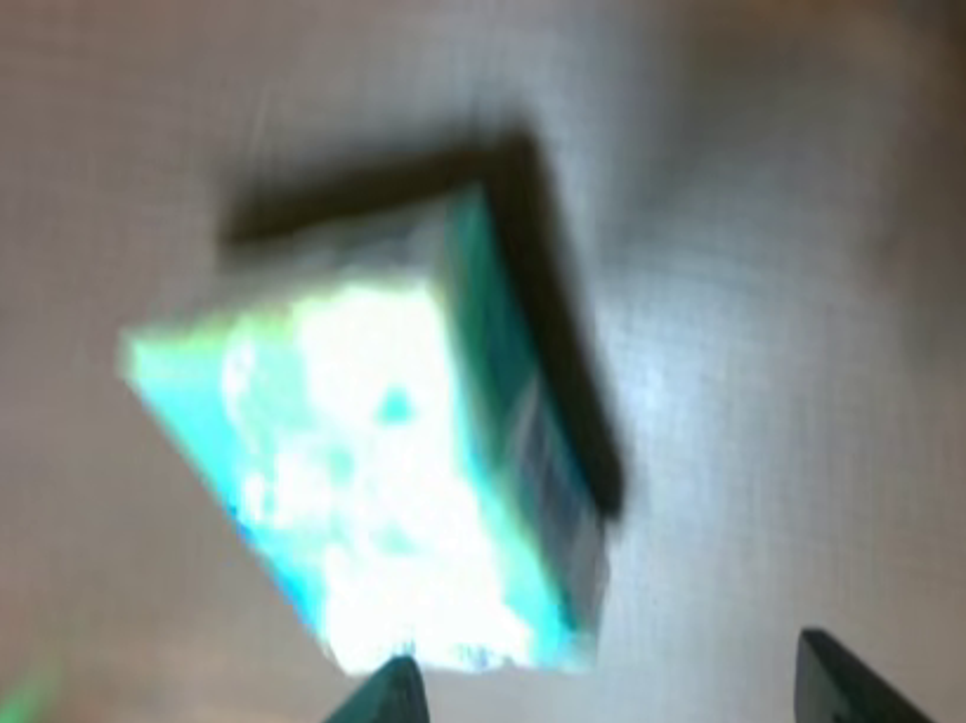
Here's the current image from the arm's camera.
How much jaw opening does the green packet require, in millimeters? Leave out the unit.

53

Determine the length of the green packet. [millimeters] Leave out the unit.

75

